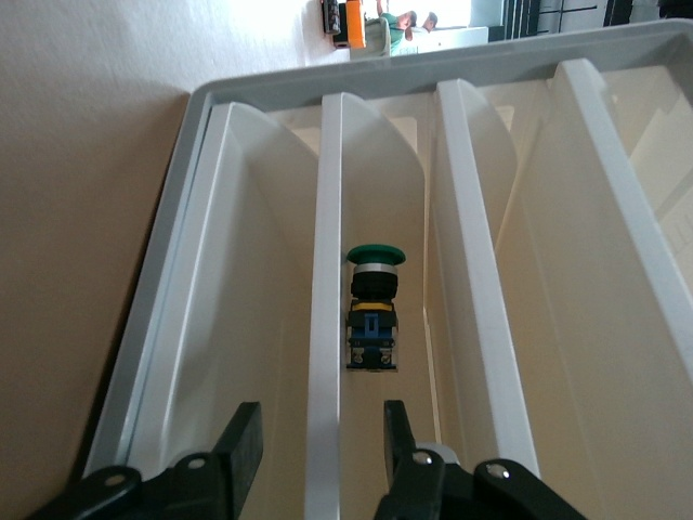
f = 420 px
How far is the drawer at 324,325 located from the surface at 340,197?
approx 0.068 m
How far is the button at 375,310 located from the surface at 261,472?
approx 0.114 m
How far is the surface at 513,404 located from the surface at 274,128?
approx 0.205 m
How far is the surface at 12,217 located from the surface at 601,432?
approx 0.256 m
Is it the drawer at 324,325 or the button at 375,310 that's farther from the camera?
I'd go with the button.
What's the range from the camera to the surface at 601,432?
0.202 m or so.
When you look at this picture and think about how far things are from the camera, which would you say is nearer, the surface at 513,404 or the surface at 340,197?
The surface at 513,404, it seems.
